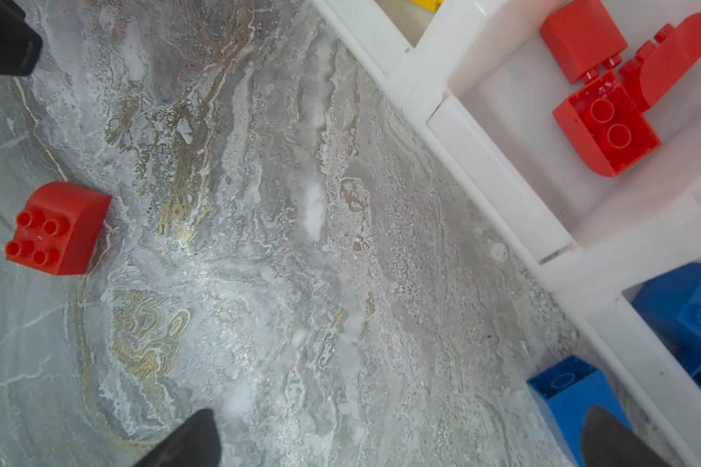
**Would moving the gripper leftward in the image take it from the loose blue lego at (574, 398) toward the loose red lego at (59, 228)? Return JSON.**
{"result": "yes"}

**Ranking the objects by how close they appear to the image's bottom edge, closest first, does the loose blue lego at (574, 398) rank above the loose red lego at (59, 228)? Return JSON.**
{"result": "yes"}

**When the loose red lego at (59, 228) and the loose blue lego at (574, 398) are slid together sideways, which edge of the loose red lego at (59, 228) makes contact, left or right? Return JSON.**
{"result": "right"}

